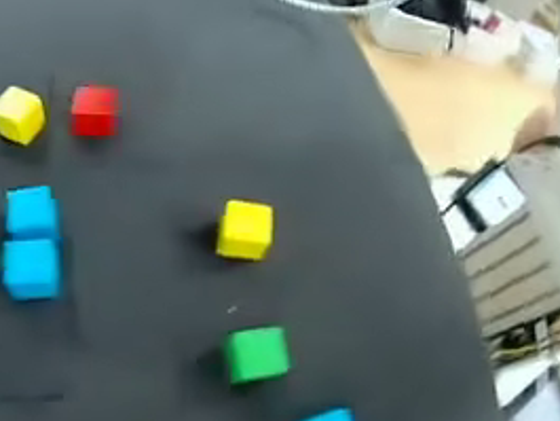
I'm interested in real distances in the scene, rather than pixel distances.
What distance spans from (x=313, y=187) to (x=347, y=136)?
7.8cm

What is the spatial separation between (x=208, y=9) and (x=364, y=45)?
1569mm

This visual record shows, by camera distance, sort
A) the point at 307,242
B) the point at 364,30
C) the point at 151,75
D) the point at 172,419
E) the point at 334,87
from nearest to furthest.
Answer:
the point at 172,419
the point at 307,242
the point at 151,75
the point at 334,87
the point at 364,30

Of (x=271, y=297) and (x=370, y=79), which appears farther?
(x=370, y=79)

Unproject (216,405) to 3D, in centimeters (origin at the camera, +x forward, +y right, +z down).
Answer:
(26.7, -4.0, 12.6)

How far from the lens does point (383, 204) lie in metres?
0.395

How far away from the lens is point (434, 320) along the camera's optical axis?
35.3 cm

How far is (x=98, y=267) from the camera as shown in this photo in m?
0.289

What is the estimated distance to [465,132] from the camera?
1.798 m

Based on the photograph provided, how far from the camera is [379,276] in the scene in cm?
35.6

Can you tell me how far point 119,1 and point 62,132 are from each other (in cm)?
20.8

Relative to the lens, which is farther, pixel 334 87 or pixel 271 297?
pixel 334 87

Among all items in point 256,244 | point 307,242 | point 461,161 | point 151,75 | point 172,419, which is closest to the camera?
point 172,419

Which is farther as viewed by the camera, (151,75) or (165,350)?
(151,75)

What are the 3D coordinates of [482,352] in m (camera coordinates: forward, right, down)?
(0.356, 0.186, 0.115)

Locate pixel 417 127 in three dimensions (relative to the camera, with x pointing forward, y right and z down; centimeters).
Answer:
(169.4, 54.4, -34.1)

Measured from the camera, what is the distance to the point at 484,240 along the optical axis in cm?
69.5

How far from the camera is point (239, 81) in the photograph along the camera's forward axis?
1.383 ft

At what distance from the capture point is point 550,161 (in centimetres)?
55.0

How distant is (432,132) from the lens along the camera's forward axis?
1.714 metres

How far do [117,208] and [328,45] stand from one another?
0.317m

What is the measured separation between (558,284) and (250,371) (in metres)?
0.503

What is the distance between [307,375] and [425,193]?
220 mm
